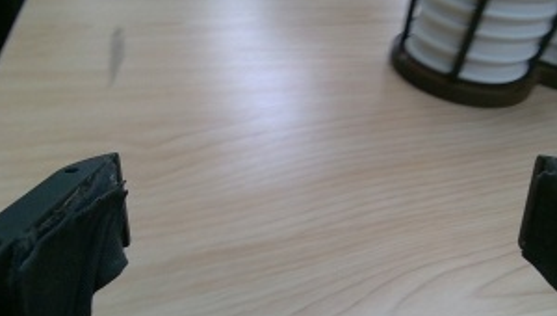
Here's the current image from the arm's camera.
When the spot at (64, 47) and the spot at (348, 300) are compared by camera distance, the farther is the spot at (64, 47).
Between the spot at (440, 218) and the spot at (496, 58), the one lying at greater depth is the spot at (496, 58).
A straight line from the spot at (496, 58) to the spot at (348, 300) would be 7.7 inches long.
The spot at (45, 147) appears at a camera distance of 8.1 inches.
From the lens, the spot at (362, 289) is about 6.2 inches away.
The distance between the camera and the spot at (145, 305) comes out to 5.7 inches.
